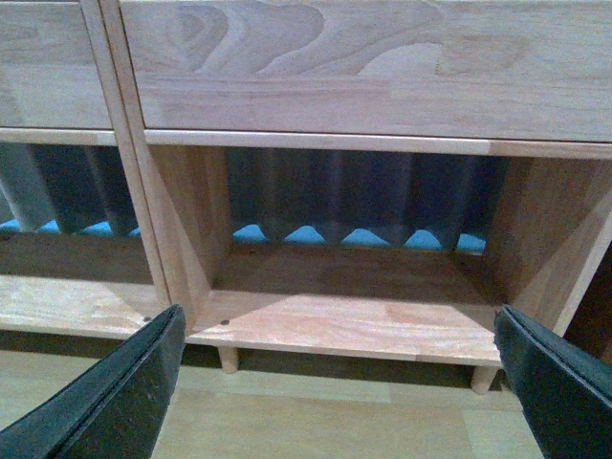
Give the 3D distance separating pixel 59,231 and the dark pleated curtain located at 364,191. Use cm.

78.8 centimeters

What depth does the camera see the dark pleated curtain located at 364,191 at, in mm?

833 millimeters

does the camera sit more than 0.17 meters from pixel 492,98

yes

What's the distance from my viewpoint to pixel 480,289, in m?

0.775 meters

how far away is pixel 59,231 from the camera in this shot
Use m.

0.982 meters

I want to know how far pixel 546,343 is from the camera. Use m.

0.083 meters

